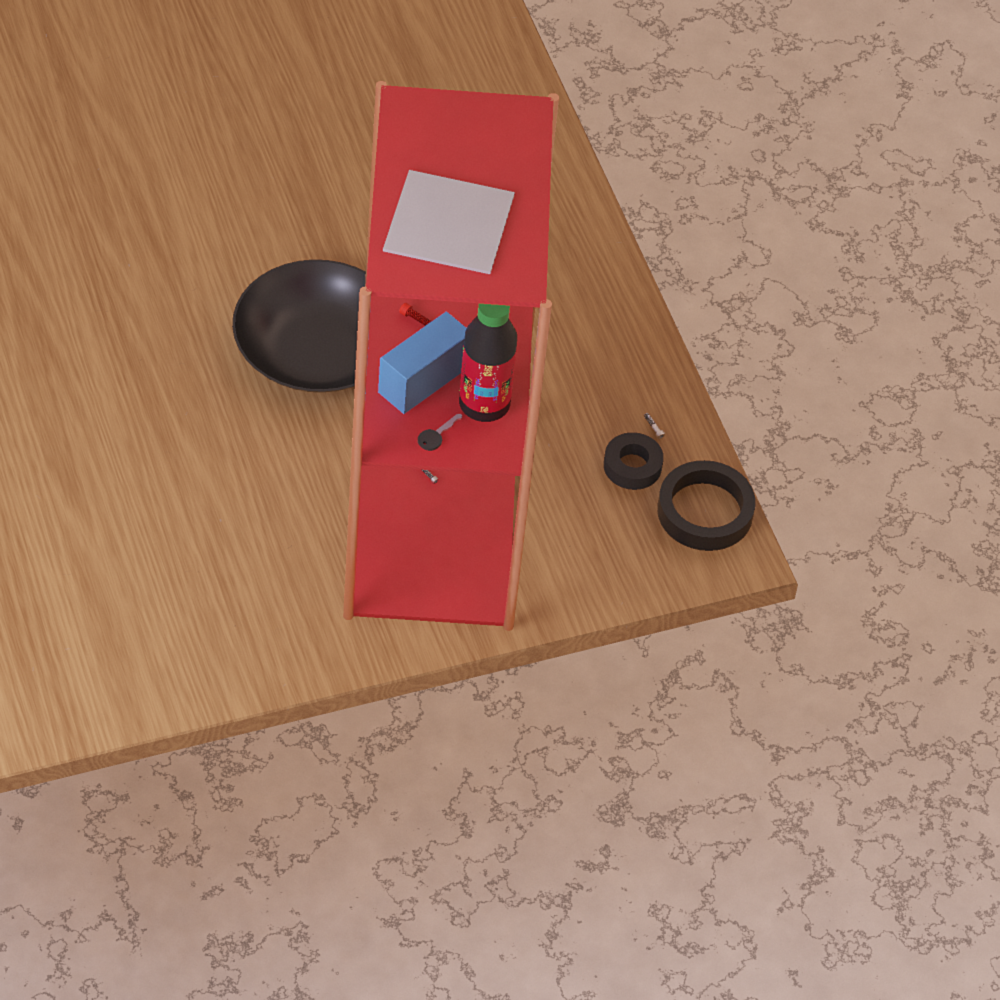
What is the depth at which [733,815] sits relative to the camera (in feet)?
15.077

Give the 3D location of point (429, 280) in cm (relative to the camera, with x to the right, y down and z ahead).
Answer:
(-6.5, -20.1, 325.9)

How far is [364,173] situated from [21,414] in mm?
513

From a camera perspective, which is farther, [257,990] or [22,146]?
[257,990]

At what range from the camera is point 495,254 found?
327.8cm

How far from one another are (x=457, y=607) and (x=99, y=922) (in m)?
0.992

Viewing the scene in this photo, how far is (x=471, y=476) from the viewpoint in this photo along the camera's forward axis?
3768mm

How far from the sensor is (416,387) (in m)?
3.470

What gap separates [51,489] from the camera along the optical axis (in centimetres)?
373.0

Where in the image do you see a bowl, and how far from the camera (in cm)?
(302,324), 388.2 cm

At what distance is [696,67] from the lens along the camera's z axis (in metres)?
5.401

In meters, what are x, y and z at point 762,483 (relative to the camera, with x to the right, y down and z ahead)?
(0.364, -0.023, 4.927)

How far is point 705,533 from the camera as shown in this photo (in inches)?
146.47

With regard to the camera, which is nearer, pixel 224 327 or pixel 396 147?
pixel 396 147

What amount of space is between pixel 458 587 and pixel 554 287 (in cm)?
43.2

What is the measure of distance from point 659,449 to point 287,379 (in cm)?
40.8

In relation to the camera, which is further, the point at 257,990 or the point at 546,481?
the point at 257,990

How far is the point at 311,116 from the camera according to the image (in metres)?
4.075
